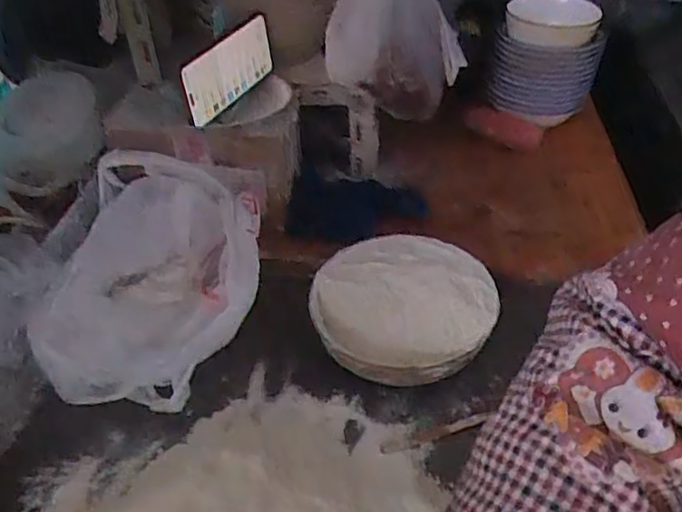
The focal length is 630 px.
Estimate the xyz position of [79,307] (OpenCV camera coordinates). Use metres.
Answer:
(-0.256, 0.050, 0.620)

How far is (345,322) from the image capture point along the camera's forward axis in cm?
62.4

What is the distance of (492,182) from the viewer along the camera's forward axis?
94.4 cm

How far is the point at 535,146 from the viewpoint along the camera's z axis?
0.97 m

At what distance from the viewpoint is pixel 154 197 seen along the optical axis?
0.72 meters

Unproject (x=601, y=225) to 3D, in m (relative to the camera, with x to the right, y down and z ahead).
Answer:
(0.346, -0.040, 0.839)

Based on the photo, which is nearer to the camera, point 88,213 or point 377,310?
point 377,310

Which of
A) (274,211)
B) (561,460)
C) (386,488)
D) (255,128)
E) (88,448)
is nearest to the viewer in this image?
(561,460)

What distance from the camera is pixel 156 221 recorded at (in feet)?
2.38

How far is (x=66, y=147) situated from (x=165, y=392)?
0.975 feet

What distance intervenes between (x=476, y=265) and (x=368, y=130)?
0.868ft

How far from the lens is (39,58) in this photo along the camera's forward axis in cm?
78.0

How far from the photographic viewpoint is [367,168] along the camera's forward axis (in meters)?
0.90

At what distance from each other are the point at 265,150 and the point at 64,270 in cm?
24.7

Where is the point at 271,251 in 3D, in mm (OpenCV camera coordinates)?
(-83, -5, 759)

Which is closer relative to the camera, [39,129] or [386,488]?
[386,488]

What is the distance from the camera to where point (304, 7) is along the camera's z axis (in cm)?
73.7

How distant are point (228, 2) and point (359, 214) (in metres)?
0.30

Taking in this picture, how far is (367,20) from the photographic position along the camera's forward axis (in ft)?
2.87

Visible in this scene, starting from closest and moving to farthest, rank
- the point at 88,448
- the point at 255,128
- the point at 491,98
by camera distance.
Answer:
the point at 88,448, the point at 255,128, the point at 491,98

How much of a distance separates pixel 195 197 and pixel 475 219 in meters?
0.34

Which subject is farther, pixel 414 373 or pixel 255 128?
pixel 255 128

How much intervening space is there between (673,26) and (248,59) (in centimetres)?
97.7
